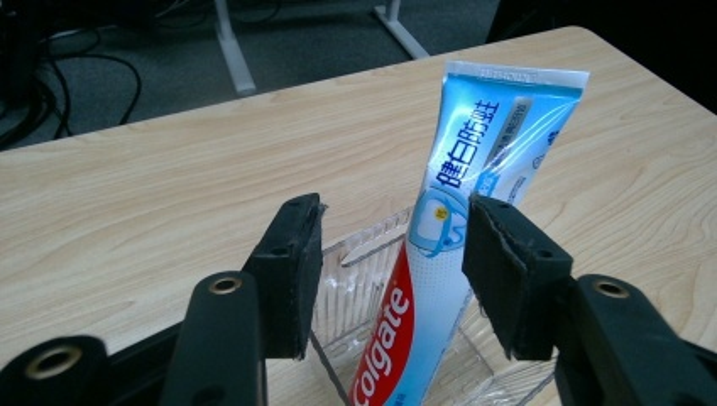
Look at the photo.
> In terms of distance from the camera, does the tube at pixel column 457, row 220 exceed the surface at column 39, row 168? Reply YES or NO.
NO
> Report the point-to-point distance between the tube at pixel column 457, row 220 and the holder at pixel column 364, row 279.
~0.062 m
> Could you estimate how far the holder at pixel column 364, row 279 is from the camera?
Looks like 0.187 m.
